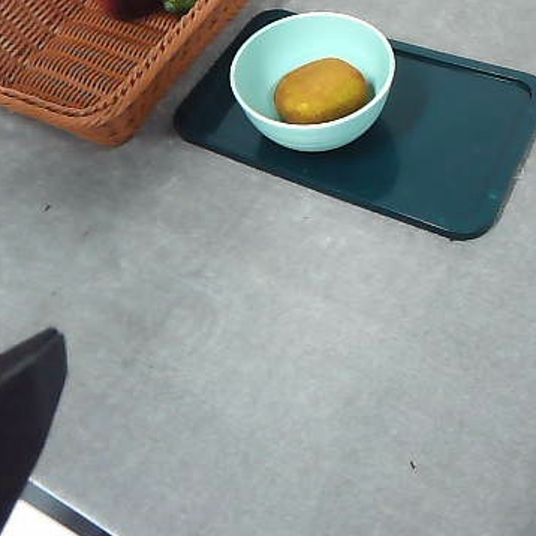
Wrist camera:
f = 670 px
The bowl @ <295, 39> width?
Approximately 11.5 centimeters.

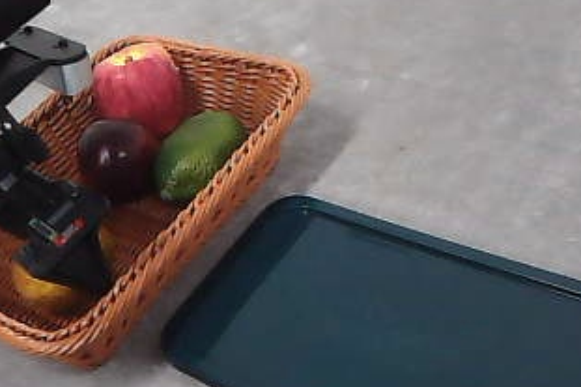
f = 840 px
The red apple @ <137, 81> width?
Approximately 6.6 centimeters.

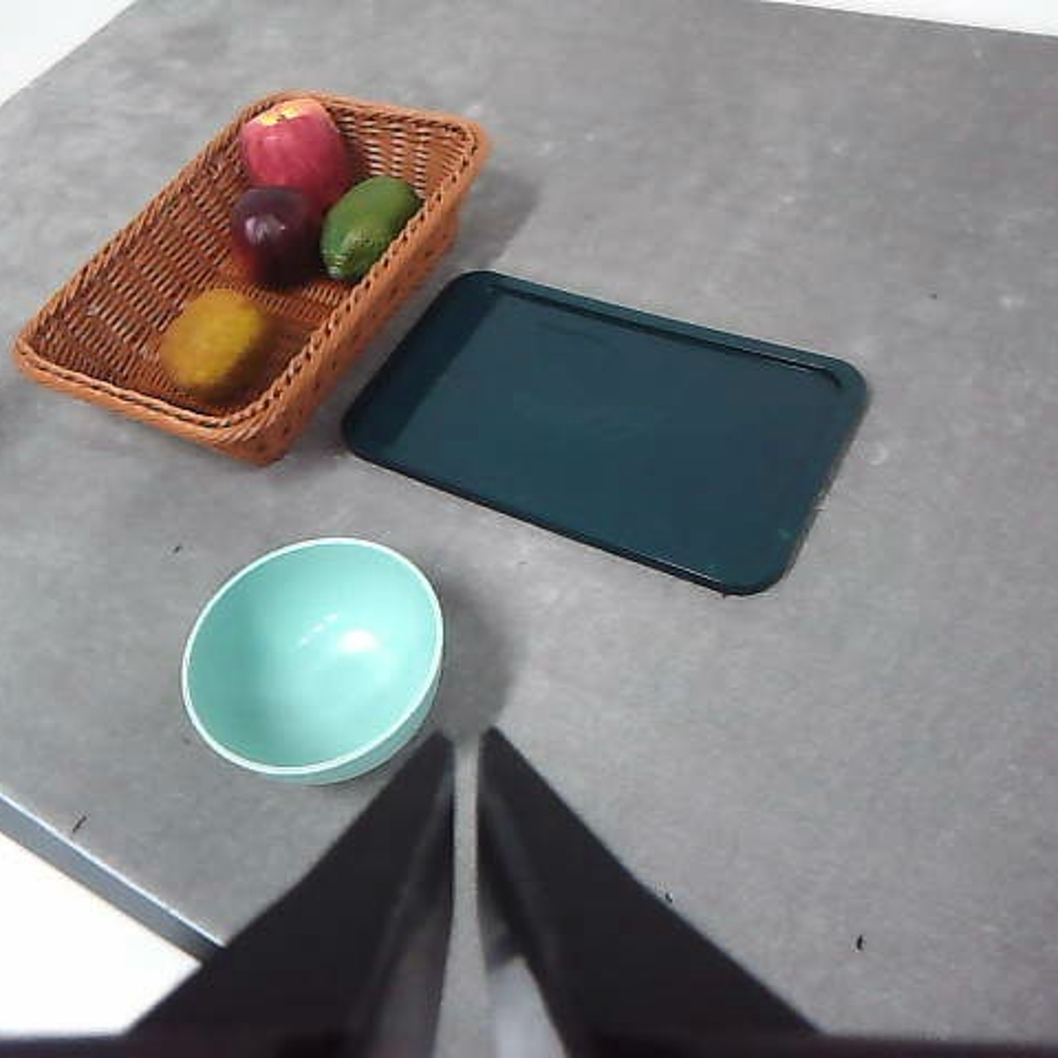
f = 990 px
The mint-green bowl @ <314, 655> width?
Approximately 11.7 centimeters.

